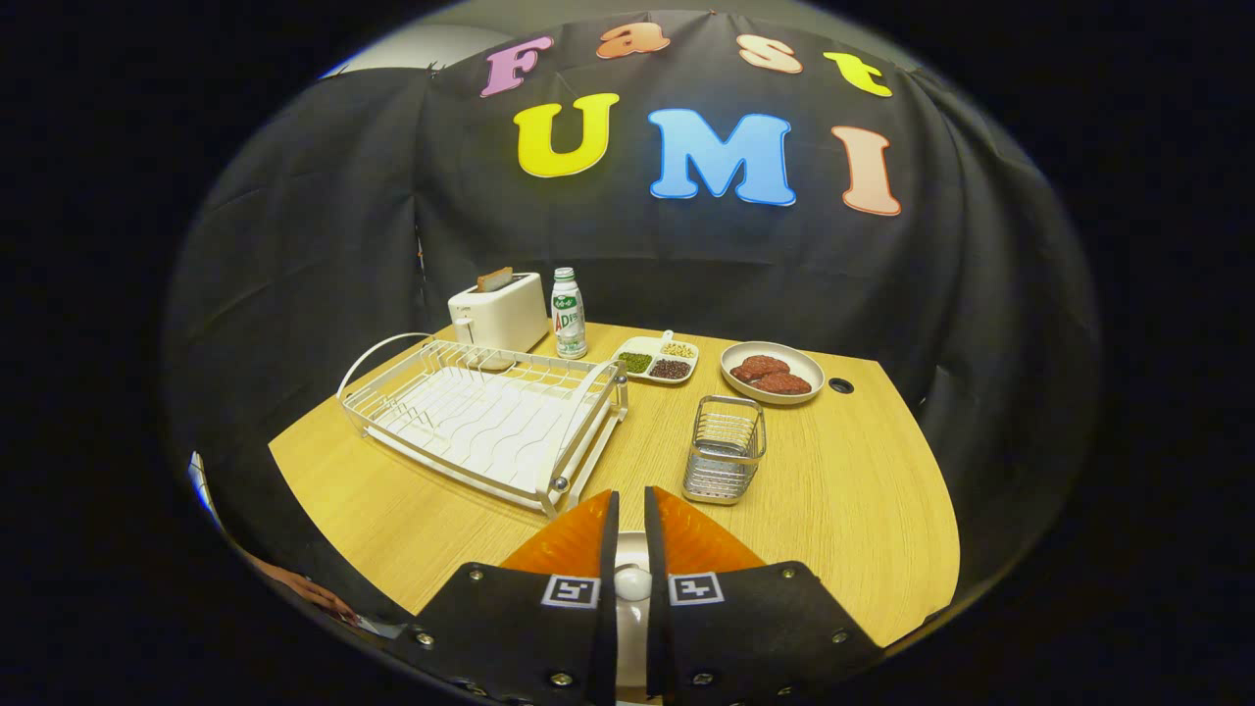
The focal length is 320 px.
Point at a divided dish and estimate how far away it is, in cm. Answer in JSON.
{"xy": [657, 358], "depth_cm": 60.1}
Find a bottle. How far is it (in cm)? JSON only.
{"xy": [568, 314], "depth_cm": 56.5}
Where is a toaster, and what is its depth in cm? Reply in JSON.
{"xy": [500, 309], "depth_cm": 51.8}
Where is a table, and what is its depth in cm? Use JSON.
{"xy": [853, 490], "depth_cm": 30.4}
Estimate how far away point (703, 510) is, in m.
0.309
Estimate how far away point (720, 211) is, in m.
0.634
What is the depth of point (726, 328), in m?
0.775
